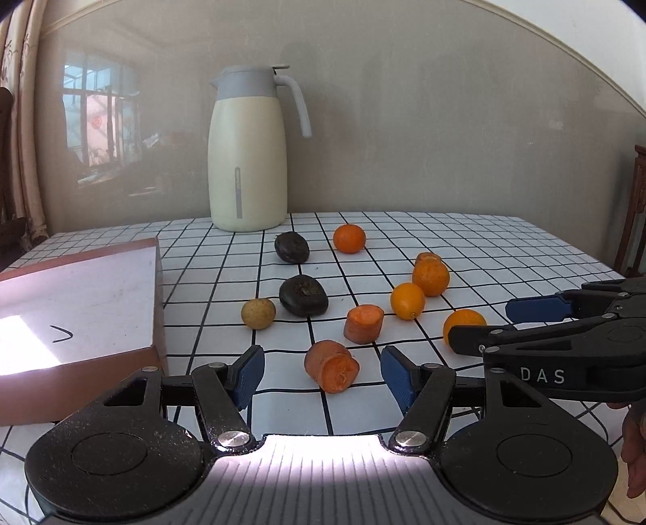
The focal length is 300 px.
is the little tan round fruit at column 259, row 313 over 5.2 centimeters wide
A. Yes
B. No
B. No
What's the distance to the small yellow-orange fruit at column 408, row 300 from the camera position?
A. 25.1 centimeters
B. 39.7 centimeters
A. 25.1 centimeters
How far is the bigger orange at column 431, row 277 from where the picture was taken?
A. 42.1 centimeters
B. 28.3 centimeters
B. 28.3 centimeters
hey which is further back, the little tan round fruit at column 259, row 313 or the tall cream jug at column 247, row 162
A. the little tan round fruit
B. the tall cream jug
B. the tall cream jug
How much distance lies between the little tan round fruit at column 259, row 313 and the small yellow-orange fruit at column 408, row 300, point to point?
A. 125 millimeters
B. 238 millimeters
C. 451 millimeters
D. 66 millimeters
A. 125 millimeters
